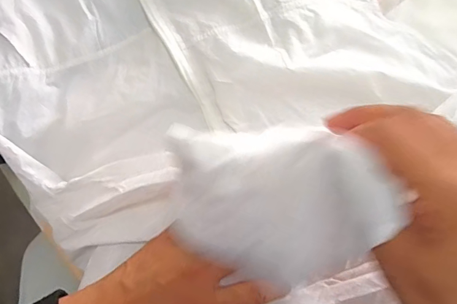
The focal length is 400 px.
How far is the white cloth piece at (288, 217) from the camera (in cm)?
20.2
